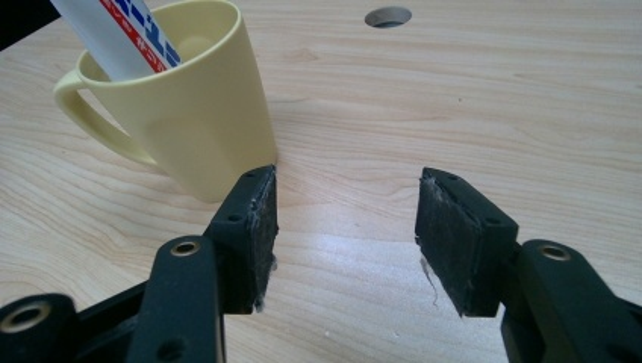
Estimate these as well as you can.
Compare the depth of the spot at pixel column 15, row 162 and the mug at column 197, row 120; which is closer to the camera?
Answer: the mug at column 197, row 120
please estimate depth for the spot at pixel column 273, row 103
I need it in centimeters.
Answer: about 28.6 cm
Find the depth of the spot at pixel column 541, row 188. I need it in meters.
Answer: about 0.189 m
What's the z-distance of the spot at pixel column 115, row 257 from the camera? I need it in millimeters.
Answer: about 209 mm
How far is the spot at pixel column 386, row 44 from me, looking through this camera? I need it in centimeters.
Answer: about 31.7 cm
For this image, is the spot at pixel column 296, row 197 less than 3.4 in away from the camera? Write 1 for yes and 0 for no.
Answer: 0
